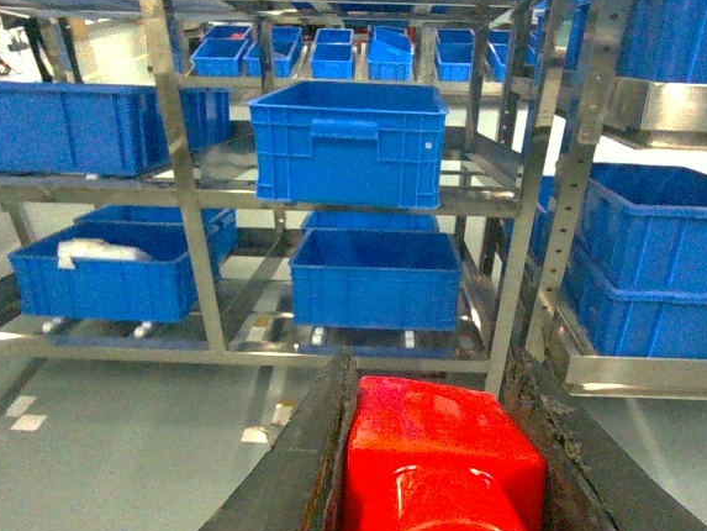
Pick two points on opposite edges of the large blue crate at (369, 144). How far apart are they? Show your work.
Physical size ~ 30.2 cm
Edge pixels: (256, 140), (441, 148)
Apparent size = sqrt((441 - 256)**2 + (148 - 140)**2) = 185 px
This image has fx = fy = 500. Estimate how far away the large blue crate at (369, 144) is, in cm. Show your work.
Depth = focal length * physical size / apparent size = 500 * 30.2 / 185 = 81.6 cm
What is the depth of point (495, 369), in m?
1.165
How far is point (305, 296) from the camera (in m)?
1.234
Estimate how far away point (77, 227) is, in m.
1.466
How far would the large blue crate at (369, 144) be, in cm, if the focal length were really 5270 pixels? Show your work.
Depth = focal length * physical size / apparent size = 5270 * 30.2 / 185 = 860.3 cm
